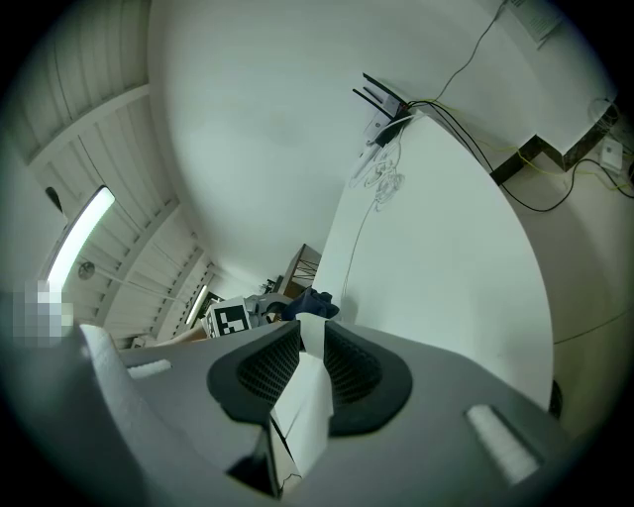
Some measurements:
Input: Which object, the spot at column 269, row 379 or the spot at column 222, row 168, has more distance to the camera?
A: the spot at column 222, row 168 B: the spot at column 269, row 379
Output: A
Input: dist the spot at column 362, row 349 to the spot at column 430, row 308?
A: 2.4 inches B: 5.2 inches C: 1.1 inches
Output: B
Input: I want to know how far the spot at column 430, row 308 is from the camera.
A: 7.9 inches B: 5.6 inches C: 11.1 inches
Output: B
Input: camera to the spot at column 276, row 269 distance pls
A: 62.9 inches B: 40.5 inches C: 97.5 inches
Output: C
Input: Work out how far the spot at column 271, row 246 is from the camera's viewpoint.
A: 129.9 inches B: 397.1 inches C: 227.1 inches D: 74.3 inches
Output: D
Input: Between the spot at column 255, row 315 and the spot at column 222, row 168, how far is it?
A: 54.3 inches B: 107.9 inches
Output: A
